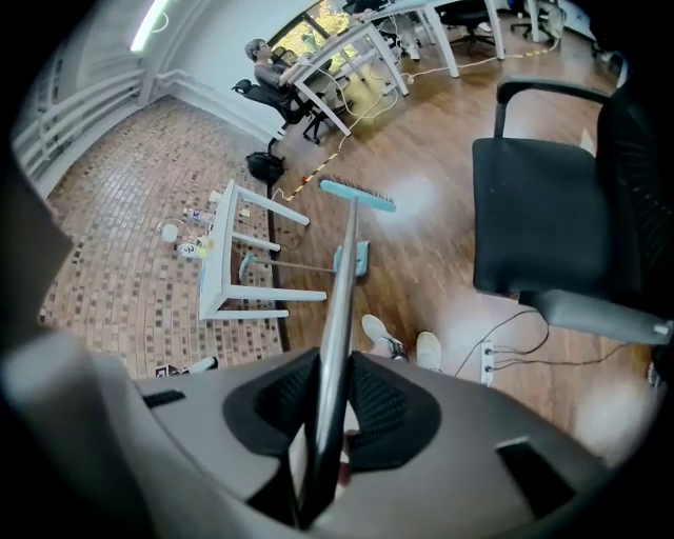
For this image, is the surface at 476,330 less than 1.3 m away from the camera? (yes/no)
Yes.
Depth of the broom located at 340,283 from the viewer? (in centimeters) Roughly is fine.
14 cm.
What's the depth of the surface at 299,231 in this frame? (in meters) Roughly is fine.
1.55 m.
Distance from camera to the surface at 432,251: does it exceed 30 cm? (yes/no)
Yes.
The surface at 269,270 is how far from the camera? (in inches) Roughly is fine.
63 in.
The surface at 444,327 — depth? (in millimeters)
677 mm.
